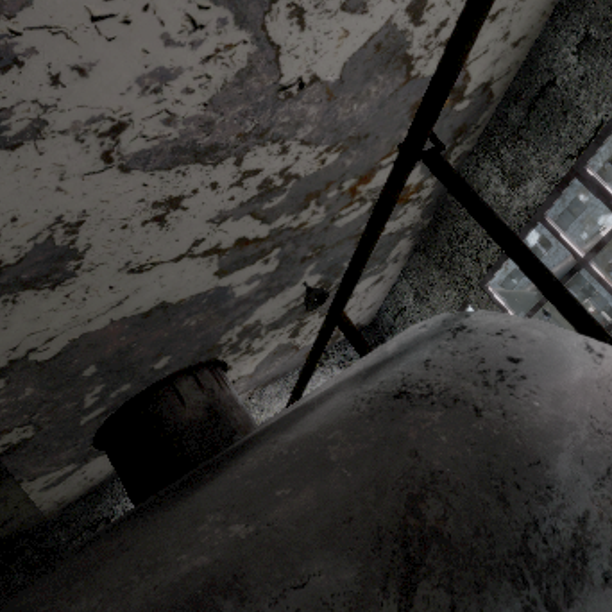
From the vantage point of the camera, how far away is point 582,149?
8733 mm

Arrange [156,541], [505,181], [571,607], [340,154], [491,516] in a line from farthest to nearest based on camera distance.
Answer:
[505,181], [340,154], [156,541], [491,516], [571,607]

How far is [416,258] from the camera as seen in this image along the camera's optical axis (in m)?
14.0

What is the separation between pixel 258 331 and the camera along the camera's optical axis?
39.6 feet

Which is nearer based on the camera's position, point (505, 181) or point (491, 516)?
point (491, 516)

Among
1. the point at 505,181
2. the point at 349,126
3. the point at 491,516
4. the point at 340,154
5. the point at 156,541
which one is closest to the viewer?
the point at 491,516

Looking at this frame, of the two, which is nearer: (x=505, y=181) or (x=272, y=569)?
(x=272, y=569)

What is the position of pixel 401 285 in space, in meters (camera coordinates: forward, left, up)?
(15.12, -2.61, 0.61)

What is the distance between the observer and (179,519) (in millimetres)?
2315

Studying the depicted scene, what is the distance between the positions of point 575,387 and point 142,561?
5.49 feet

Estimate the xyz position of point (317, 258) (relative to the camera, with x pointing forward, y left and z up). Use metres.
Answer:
(10.72, -0.27, 0.94)

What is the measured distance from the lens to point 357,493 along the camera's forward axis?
6.80 feet

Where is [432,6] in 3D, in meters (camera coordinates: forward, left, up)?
(6.26, -1.50, 3.59)

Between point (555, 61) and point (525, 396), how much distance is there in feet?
26.7

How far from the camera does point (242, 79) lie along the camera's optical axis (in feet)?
18.5

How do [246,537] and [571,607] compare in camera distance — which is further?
[246,537]

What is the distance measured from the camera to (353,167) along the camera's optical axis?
8532 mm

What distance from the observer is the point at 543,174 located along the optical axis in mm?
9635

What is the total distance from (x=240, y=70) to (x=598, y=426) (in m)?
4.75

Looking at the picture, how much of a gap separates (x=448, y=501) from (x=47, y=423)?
8960mm

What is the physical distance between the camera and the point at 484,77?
8538 millimetres

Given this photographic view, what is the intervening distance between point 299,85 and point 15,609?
5291 millimetres

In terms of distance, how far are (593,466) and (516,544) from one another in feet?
1.35
